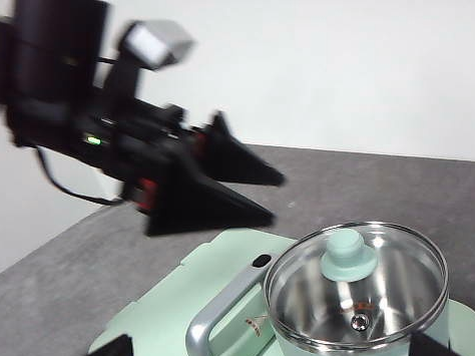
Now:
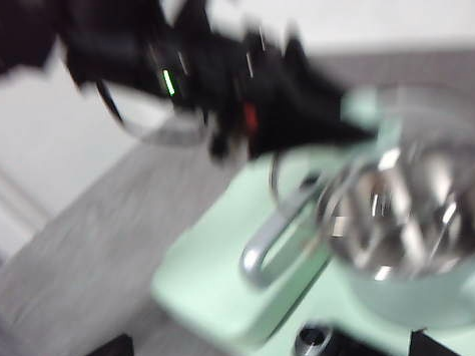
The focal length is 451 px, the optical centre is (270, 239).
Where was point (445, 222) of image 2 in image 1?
[381, 309]
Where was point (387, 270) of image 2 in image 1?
[326, 349]
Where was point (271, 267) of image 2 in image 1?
[215, 342]
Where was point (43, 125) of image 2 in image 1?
out of view
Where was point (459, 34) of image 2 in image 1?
[398, 151]
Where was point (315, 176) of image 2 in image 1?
[265, 259]
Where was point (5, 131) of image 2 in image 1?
out of view
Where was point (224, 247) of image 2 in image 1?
[170, 320]
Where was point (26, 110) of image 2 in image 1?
out of view
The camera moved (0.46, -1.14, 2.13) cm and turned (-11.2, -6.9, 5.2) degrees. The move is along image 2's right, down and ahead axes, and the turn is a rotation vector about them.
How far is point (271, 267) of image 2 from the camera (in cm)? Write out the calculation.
Same point in image 1: (215, 342)
Lens distortion: small
Without the rotation = (215, 342) rotated by (11.2, 6.9, -5.2) degrees = (276, 254)
Parallax in y = 254 − 267 = -13 px
Pixels from centre = 254 − 239 = 15 px
Depth = (focal length × move down − pixels from centre × move ahead) / parallax = (451 × (-1.14) − 15 × 2.13) / (-13) = (-514.14 − 31.95) / (-13) = -546.09 / (-13) = 42.0 cm
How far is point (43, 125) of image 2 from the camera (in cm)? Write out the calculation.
Same point in image 1: out of view, so can't triangulate
Depth by eye ≈ 137.3 cm
